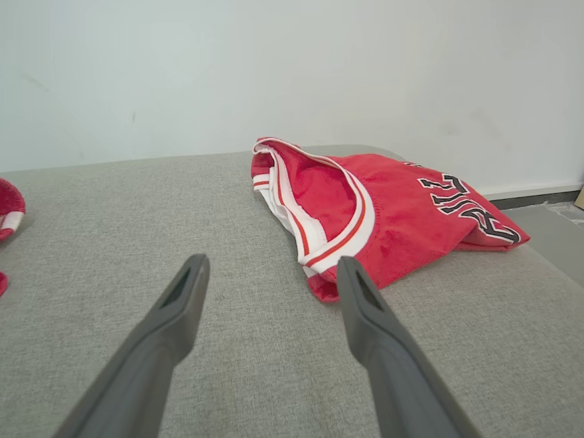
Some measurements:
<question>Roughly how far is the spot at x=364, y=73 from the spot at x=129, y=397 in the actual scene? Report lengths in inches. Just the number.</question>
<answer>29.1</answer>
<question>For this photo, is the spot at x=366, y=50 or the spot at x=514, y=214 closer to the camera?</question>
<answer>spot at x=366, y=50</answer>
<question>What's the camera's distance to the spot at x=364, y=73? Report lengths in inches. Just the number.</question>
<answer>27.2</answer>
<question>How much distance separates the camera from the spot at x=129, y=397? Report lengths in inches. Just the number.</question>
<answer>2.4</answer>
